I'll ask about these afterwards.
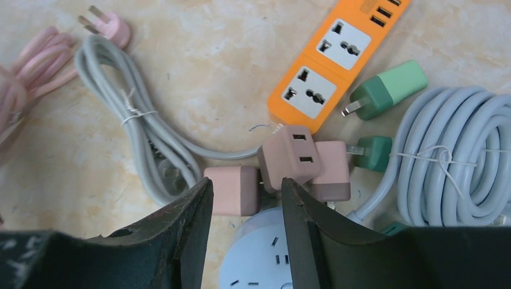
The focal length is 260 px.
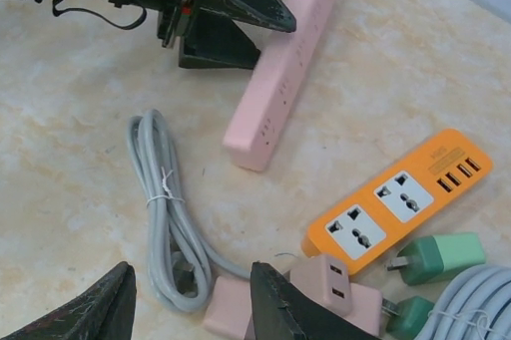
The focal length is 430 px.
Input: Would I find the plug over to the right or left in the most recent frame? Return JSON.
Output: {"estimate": "right"}
